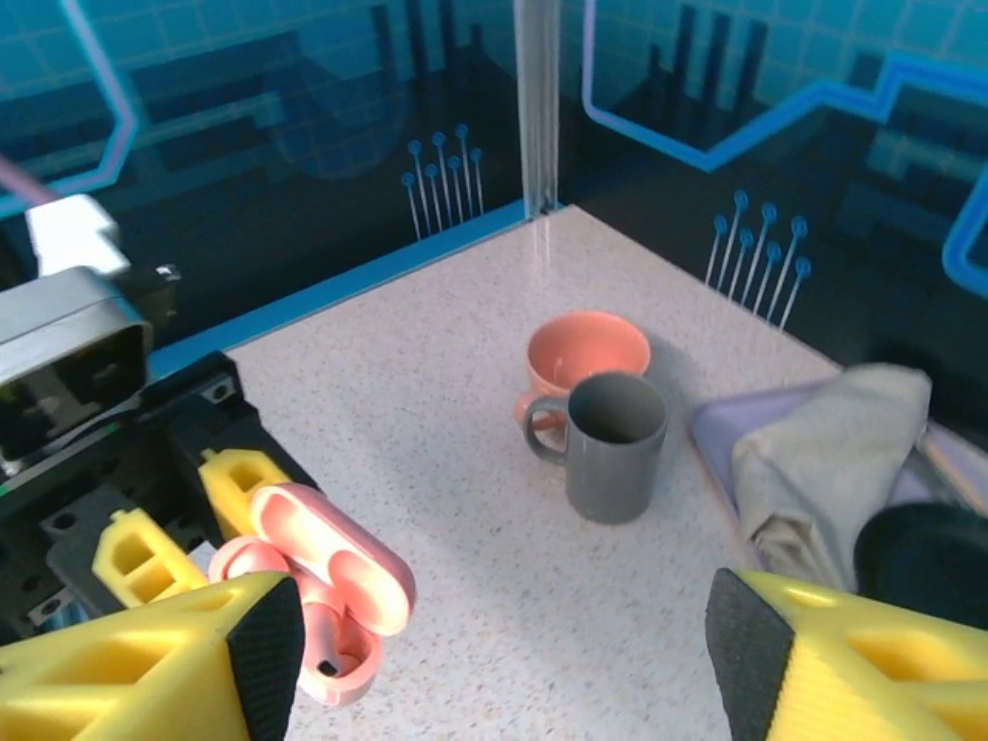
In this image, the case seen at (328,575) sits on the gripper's left.
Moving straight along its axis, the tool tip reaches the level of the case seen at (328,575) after 0.06 m.
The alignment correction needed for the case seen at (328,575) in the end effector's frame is 0.05 m to the left and 0.06 m down.
